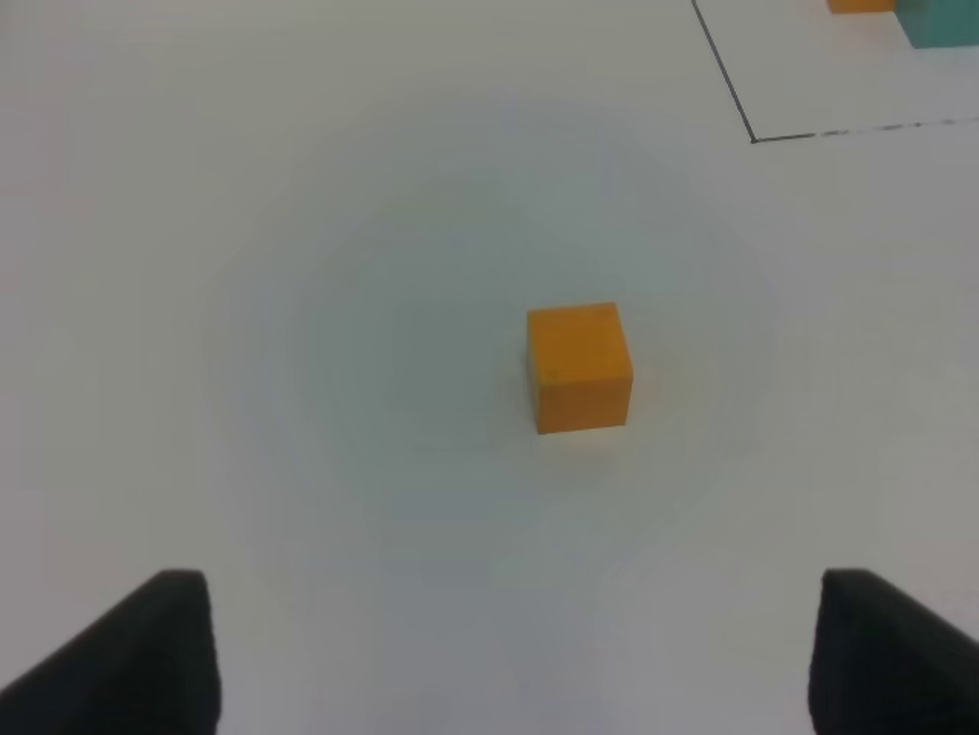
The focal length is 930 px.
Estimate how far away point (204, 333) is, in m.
0.449
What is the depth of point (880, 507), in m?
0.389
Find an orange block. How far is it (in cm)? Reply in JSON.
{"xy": [575, 343], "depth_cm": 39.0}
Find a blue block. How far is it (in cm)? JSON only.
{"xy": [936, 23], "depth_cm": 56.5}
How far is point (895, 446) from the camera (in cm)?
40.6
